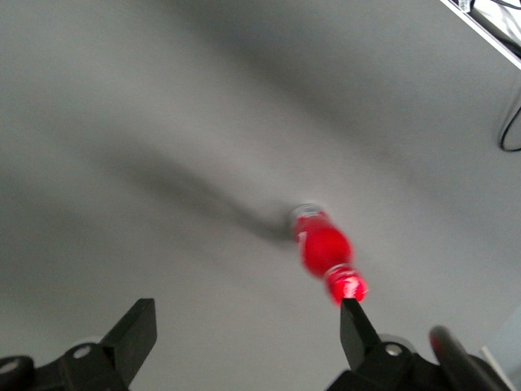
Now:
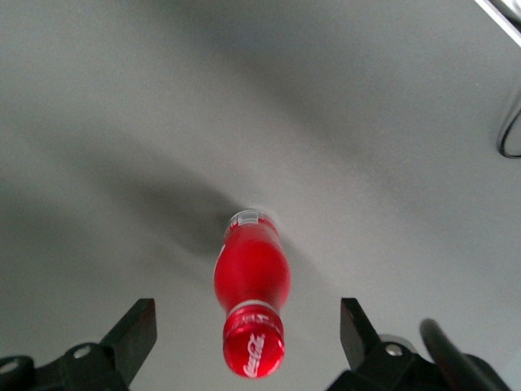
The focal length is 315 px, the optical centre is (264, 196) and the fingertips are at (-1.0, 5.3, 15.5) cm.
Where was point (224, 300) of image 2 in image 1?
[316, 269]
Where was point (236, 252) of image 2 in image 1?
[315, 237]
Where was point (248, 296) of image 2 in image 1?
[332, 263]
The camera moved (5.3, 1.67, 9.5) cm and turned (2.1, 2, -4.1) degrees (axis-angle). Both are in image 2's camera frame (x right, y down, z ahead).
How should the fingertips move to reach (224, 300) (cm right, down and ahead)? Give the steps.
In image 1: (316, 269)
Lens distortion: small
With the camera's turn undone = (316, 269) rotated by (-2.1, -2, 4.1) degrees = (299, 284)
Parallax in x = 299 - 224 = 75 px
Pixels from centre = 299 - 264 = 35 px
Depth = (focal length * move right - pixels from centre * move ahead) / parallax = (315 * 5.3 - 35 * 9.5) / 75 = (1669.5 - 332.5) / 75 = 1337 / 75 = 17.8 cm
Right of the camera = (x - centre x) * depth / focal length = (224 - 264) * 17.8 / 315 = -2.3 cm
Down from the camera = (y - centre y) * depth / focal length = (300 - 196) * 17.8 / 315 = 5.9 cm
Offset = (right, down, depth) - fingertips = (-2.3, 5.9, 17.8) - (-1.0, 5.3, 15.5) = (-1.3, 0.6, 2.3) cm
Between the fingers? no
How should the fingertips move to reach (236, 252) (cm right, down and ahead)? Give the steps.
In image 1: (315, 237)
Lens distortion: small
With the camera's turn undone = (315, 237) rotated by (-2.1, -2, 4.1) degrees = (301, 252)
Parallax in x = 301 - 236 = 65 px
Pixels from centre = 301 - 264 = 37 px
Depth = (focal length * move right - pixels from centre * move ahead) / parallax = (315 * 5.3 - 37 * 9.5) / 65 = (1669.5 - 351.5) / 65 = 1318 / 65 = 20.3 cm
Right of the camera = (x - centre x) * depth / focal length = (236 - 264) * 20.3 / 315 = -1.8 cm
Down from the camera = (y - centre y) * depth / focal length = (252 - 196) * 20.3 / 315 = 3.6 cm
Offset = (right, down, depth) - fingertips = (-1.8, 3.6, 20.3) - (-1.0, 5.3, 15.5) = (-0.8, -1.7, 4.8) cm
Between the fingers? no
